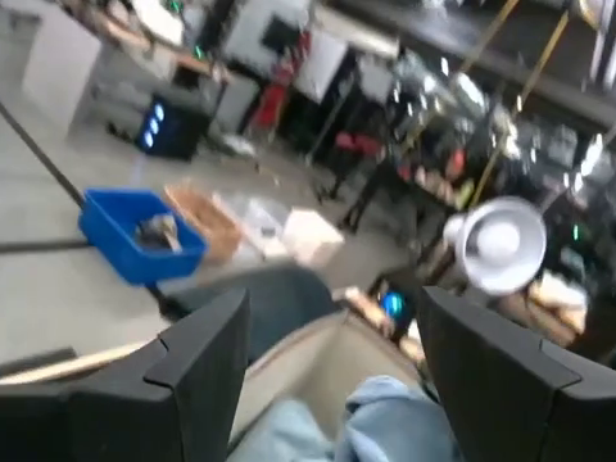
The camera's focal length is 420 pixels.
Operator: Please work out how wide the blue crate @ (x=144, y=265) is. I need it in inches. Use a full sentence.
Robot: The real width of the blue crate @ (x=144, y=265) is roughly 26 in.
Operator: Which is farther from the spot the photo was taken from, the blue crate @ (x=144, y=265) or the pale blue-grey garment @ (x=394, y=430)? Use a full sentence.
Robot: Of the pair the blue crate @ (x=144, y=265) and the pale blue-grey garment @ (x=394, y=430), the one farther out is the blue crate.
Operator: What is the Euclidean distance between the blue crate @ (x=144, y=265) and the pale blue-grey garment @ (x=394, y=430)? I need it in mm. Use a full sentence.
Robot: The 3D distance between the blue crate @ (x=144, y=265) and the pale blue-grey garment @ (x=394, y=430) comes to 1836 mm.
